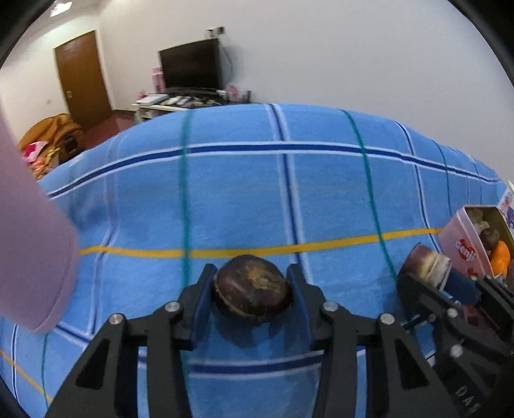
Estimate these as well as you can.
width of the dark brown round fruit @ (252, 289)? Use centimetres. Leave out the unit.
4.3
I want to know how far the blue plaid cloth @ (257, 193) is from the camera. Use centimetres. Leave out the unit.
14.6
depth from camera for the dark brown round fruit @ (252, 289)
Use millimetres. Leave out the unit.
90
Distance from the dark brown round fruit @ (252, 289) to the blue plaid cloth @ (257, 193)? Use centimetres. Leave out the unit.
7.7
